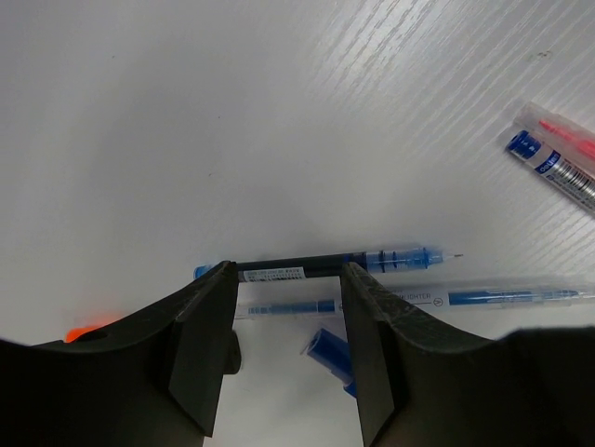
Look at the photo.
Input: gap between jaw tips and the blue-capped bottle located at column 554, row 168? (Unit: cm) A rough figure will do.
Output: 10
